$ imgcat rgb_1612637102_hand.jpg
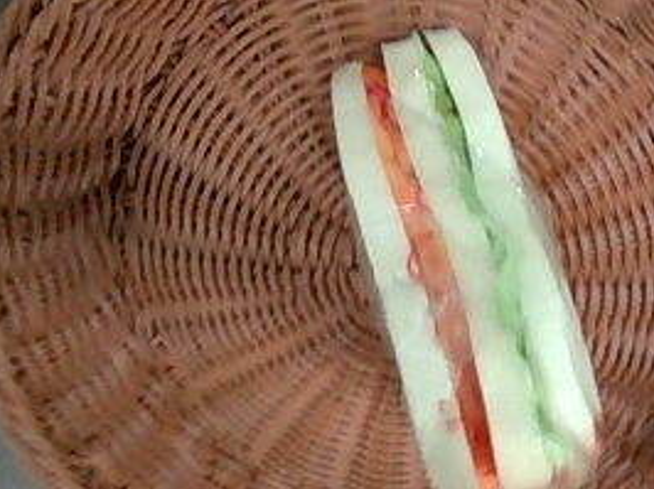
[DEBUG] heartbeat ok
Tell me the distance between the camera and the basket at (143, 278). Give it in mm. 368 millimetres.
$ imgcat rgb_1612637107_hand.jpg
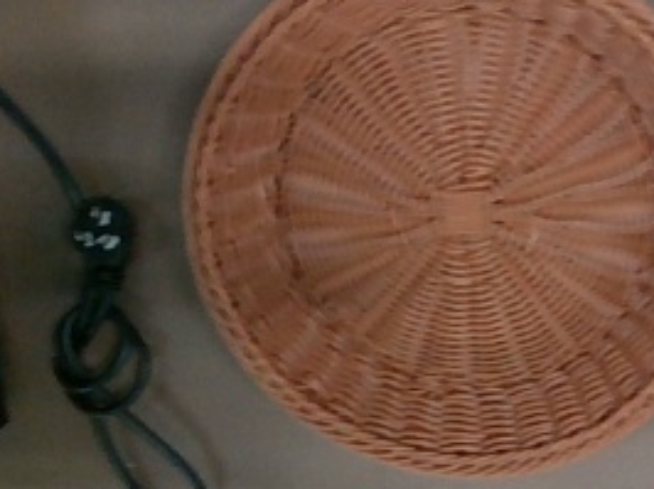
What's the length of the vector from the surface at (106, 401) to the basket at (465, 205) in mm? 262 millimetres.
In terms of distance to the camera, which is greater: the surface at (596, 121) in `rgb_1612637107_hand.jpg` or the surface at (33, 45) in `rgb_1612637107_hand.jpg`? The surface at (33, 45) in `rgb_1612637107_hand.jpg`.
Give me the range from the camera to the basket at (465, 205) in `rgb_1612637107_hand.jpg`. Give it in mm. 529 millimetres.
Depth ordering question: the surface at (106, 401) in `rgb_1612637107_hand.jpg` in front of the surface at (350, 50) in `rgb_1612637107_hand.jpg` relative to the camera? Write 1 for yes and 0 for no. 0
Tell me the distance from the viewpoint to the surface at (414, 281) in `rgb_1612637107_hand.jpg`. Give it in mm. 551 millimetres.
